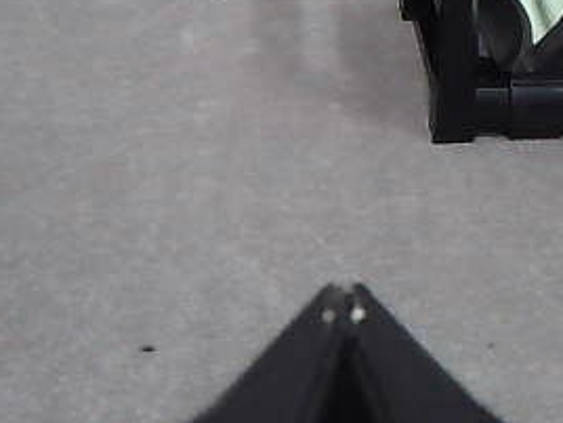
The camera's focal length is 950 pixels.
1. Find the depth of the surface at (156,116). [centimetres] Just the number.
38.0
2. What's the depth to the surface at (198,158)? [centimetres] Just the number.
35.7
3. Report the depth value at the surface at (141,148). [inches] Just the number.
14.3
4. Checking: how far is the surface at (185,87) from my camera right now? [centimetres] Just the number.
39.7
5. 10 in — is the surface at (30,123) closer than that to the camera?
no
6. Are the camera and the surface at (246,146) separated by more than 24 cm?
yes
